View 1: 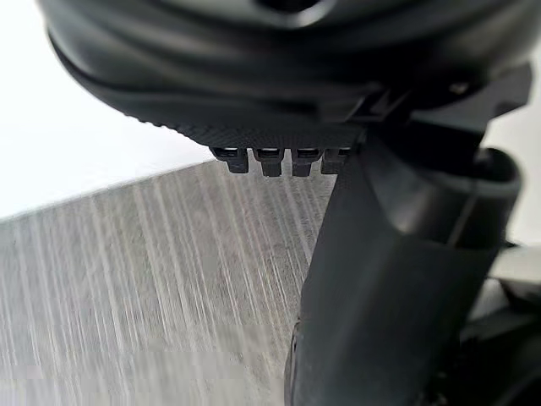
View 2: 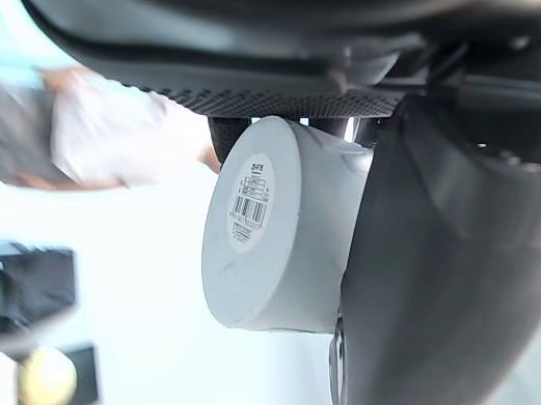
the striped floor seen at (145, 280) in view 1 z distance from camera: 602 millimeters
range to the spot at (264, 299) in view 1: 596 millimeters
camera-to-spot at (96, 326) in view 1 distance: 583 millimeters
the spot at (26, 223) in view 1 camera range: 619 millimeters
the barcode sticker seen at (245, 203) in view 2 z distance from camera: 93 millimeters
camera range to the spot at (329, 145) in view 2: 85 millimeters
